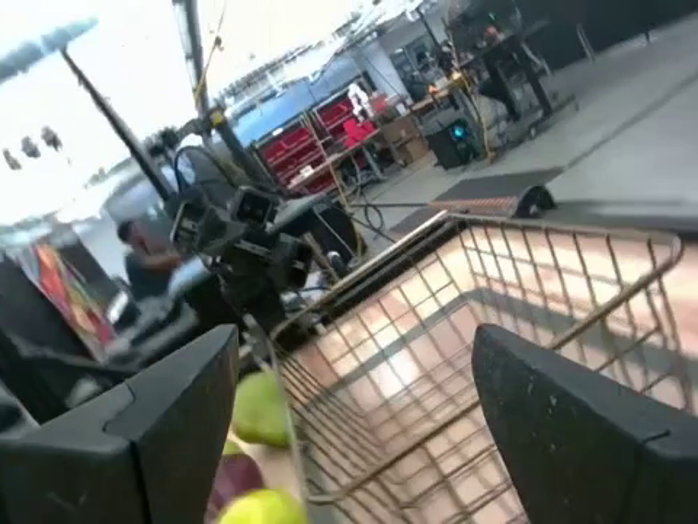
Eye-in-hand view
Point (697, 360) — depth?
I'd say 0.327 metres.
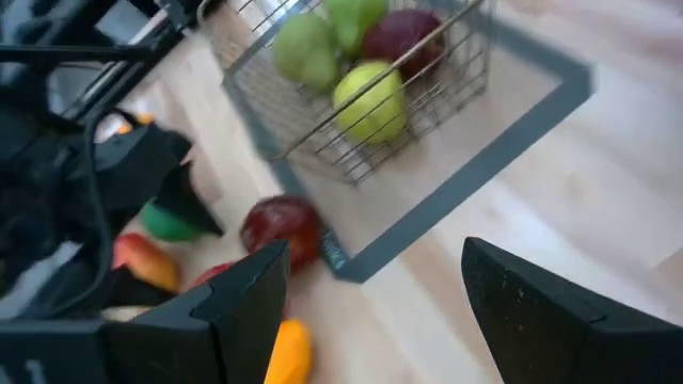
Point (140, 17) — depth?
I'd say 0.997 metres.
